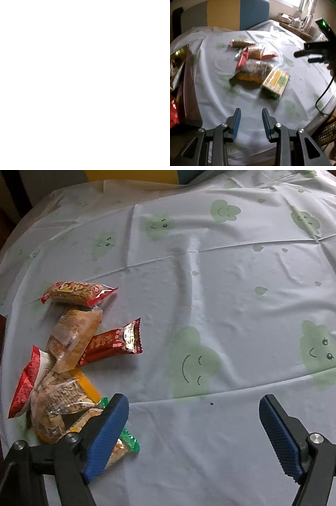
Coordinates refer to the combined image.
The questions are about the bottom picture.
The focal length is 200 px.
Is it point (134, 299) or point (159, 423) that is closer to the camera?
point (159, 423)

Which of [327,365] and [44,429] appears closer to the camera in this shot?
[327,365]

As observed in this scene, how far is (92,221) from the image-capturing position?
0.330 metres

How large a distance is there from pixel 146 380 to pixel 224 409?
0.240 ft

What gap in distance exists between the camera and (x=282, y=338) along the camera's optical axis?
0.161m

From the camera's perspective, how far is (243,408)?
148 millimetres

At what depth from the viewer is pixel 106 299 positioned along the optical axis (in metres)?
0.234

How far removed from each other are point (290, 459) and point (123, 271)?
0.828 ft

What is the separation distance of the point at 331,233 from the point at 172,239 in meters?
0.228

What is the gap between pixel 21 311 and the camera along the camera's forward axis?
28.3 centimetres

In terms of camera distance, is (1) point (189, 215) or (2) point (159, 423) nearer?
(2) point (159, 423)

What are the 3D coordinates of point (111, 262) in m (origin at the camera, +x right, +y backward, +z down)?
(-0.080, -0.259, -0.104)

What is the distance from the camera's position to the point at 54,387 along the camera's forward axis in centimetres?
17.8

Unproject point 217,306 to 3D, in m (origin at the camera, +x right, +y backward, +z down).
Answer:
(0.048, -0.190, -0.030)

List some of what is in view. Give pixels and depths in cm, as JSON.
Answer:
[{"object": "green-edged pack", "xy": [128, 443], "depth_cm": 15.2}]

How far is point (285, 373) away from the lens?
14.8 centimetres

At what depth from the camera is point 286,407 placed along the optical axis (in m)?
0.137

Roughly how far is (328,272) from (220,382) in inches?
7.01
